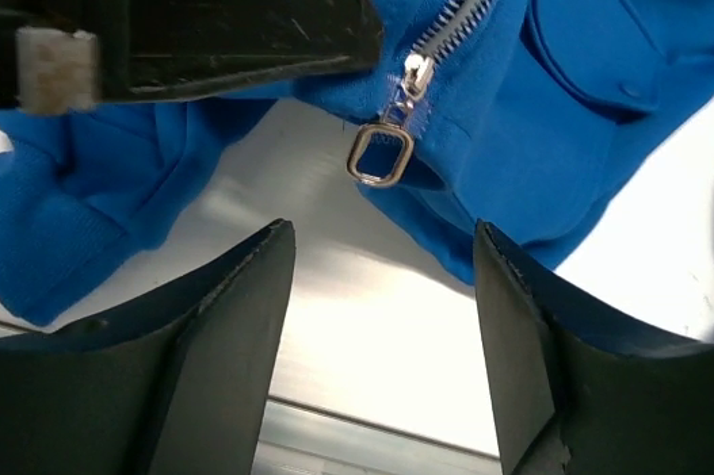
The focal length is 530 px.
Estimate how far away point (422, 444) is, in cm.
29.1
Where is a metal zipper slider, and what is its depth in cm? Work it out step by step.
Pixel: (392, 127)
Edges: (369, 184), (419, 54)
Apparent span = √((419 − 369)² + (184 − 54)²) = 139 px
True span ≈ 4.3 cm
Depth = focal length × true span ÷ apparent span = 530 × 4.3 ÷ 139 = 16.4 cm
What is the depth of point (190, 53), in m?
0.097
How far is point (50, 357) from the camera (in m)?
0.047
